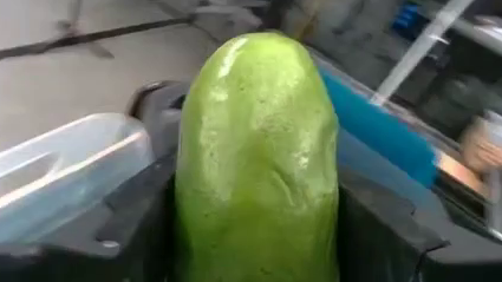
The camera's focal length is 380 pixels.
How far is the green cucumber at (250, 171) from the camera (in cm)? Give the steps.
Actual size ≈ 3.4 cm
Edge pixels: (175, 171), (337, 171)
Size in pixels = 337 - 175 = 162 px
Distance from the camera = focal length · actual size / size in pixels = 380 · 3.4 / 162 = 8.0 cm
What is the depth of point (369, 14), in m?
2.69
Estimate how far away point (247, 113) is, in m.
0.08
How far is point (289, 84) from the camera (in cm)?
7.8
